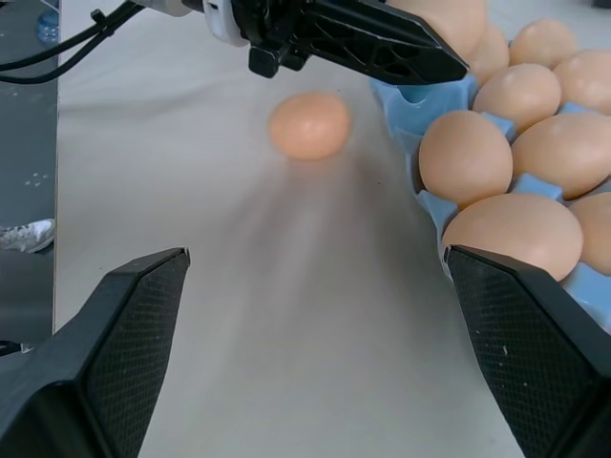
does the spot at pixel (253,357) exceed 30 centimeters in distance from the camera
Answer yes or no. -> No.
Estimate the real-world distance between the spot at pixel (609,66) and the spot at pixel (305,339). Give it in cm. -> 21.6
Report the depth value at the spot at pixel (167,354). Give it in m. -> 0.085
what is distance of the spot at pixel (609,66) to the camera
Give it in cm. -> 20.0
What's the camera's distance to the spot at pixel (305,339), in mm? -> 173
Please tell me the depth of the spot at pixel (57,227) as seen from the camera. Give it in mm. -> 219
